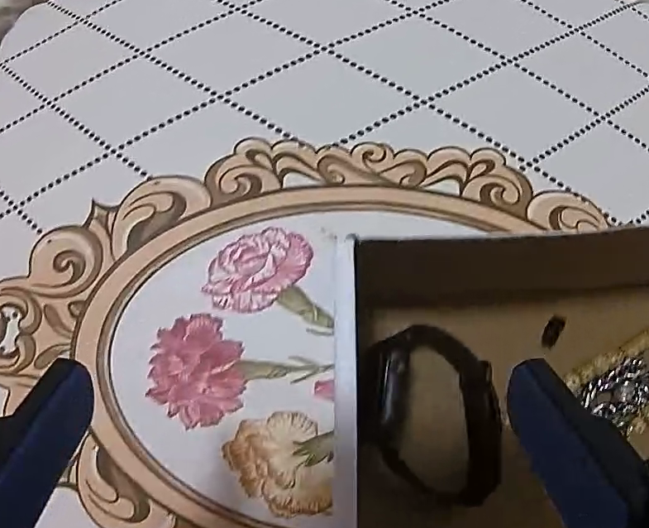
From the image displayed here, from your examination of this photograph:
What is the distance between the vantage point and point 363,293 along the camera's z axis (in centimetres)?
19.5

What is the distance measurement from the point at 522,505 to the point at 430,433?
0.176 feet

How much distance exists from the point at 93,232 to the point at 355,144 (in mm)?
136

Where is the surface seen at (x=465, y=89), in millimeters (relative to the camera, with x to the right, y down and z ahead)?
(76, -91, 252)

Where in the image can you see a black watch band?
[438,418]

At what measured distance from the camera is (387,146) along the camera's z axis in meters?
0.241

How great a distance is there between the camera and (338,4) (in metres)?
0.272

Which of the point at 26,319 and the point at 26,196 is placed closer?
the point at 26,319

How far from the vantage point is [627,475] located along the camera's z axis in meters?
0.069

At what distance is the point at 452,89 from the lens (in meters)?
0.252

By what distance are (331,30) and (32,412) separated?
25.1 cm

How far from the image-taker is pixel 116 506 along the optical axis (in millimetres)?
188

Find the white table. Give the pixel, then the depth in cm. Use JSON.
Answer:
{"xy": [376, 66], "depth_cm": 25.7}

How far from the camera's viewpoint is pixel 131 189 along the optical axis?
235mm

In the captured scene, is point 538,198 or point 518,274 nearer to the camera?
point 518,274

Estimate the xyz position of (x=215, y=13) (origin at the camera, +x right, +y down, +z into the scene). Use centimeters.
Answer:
(-6.5, -14.8, 27.1)

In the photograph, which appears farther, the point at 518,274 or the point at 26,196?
the point at 26,196

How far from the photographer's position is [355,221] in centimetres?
22.9

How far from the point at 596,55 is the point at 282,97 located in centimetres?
19.6
